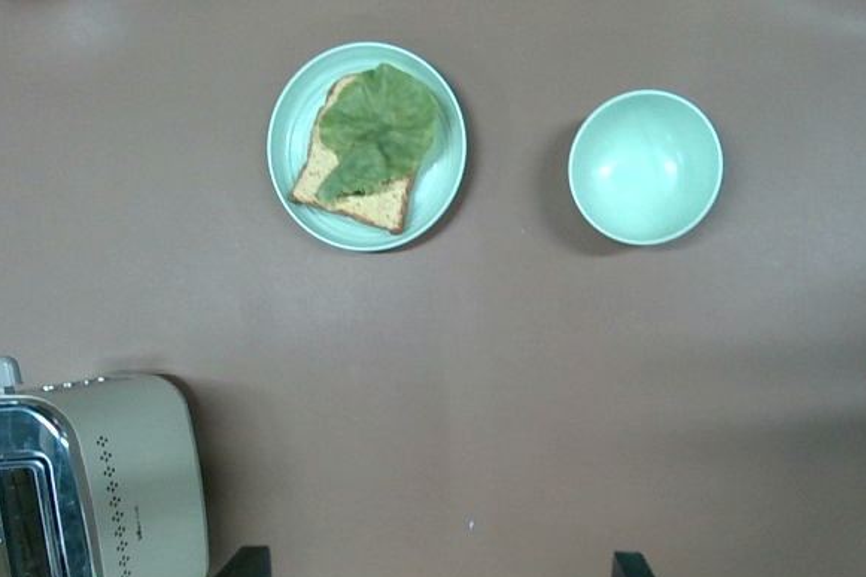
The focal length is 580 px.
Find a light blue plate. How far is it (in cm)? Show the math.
Position in the image: (300, 103)
Endpoints: (366, 42), (366, 251)
Span in the image = 251 - 42 = 209 px
Real span: about 20.0 cm
Depth = focal length * real span / span in the image = 580 * 20.0 / 209 = 55.5 cm
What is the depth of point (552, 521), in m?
0.605
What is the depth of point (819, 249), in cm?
55.9
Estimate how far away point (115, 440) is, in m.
0.500
